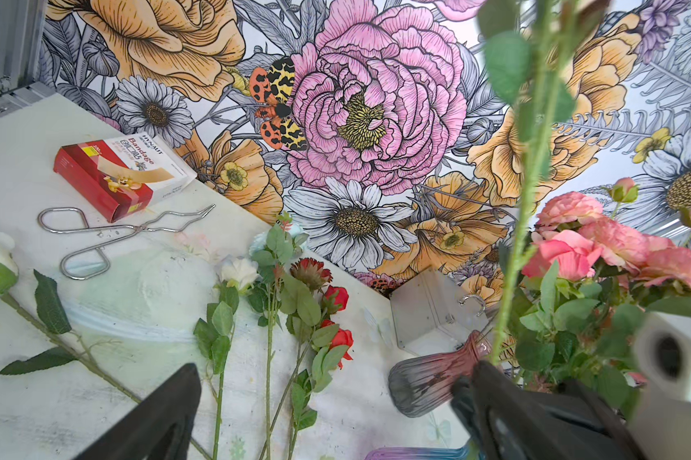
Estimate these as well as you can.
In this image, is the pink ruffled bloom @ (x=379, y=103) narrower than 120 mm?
no
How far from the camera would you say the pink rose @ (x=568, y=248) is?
332 mm
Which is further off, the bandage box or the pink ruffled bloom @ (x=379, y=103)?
the pink ruffled bloom
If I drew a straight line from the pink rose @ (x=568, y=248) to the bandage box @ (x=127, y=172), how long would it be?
606 mm
